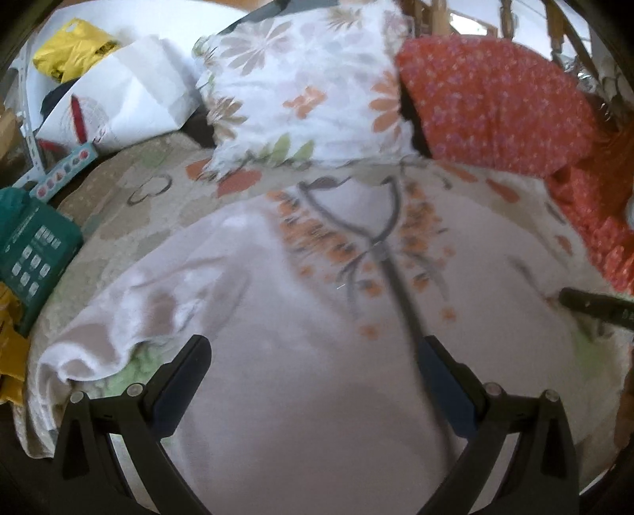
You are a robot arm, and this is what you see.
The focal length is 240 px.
distance between the point at <312, 351> and the point at <344, 426> (cm): 7
depth reading for the point at <312, 351> (cm): 20
the point at <402, 407> to the point at <305, 271> straight line (cm): 17
proximity winner the point at <305, 271> vs the point at <386, 385>: point at <386, 385>
true distance the point at <386, 385> to the point at <408, 418> (cm): 3
